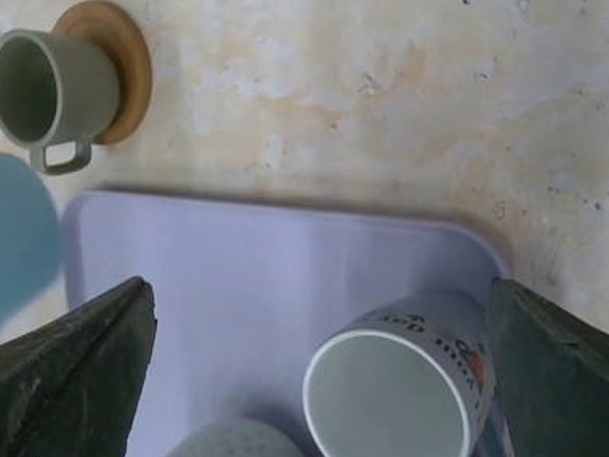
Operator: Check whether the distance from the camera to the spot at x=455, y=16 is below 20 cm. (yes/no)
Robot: no
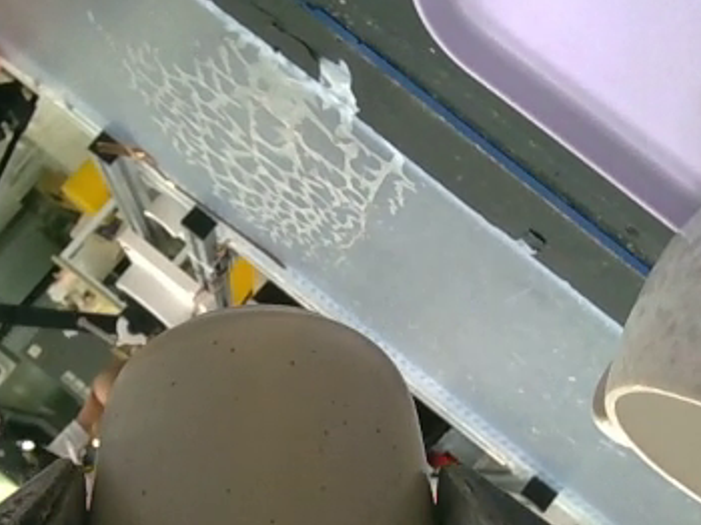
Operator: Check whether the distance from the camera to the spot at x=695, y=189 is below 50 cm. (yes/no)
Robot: yes
